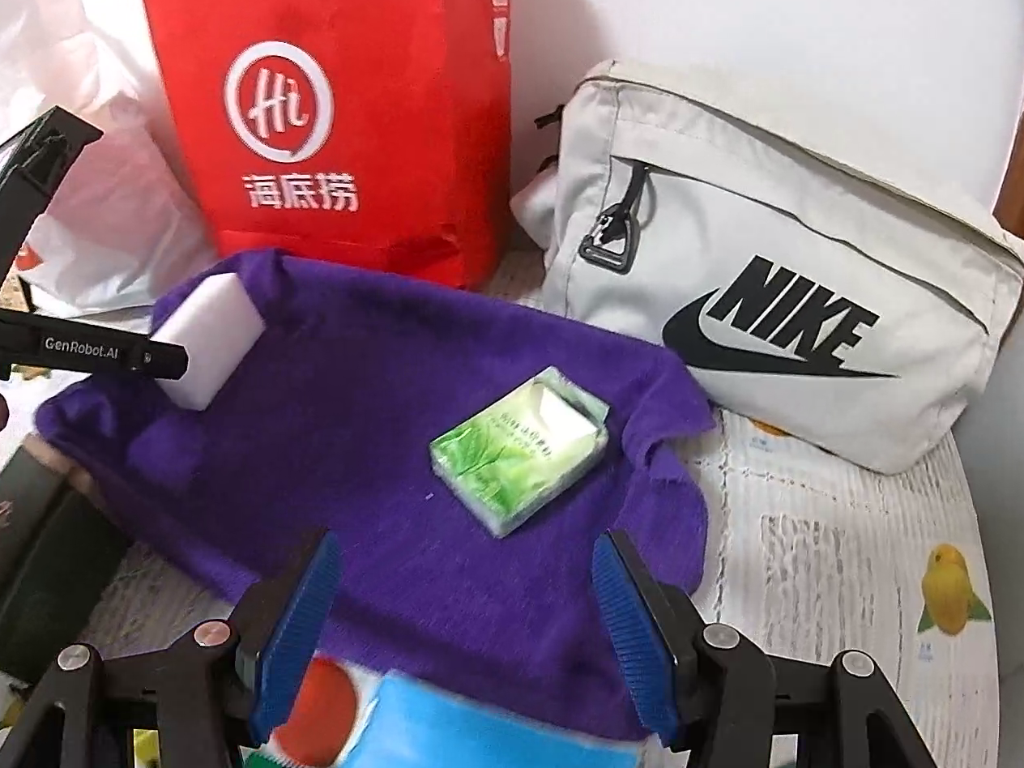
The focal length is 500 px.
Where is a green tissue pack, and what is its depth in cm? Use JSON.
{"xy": [521, 451], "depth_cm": 23.6}
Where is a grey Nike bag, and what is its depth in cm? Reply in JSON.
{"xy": [841, 297], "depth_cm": 20.3}
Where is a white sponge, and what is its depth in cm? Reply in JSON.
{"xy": [215, 323], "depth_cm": 28.4}
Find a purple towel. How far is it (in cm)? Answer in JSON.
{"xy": [364, 364], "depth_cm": 31.2}
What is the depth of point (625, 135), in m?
0.241
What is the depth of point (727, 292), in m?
0.232
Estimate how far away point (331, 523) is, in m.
0.239
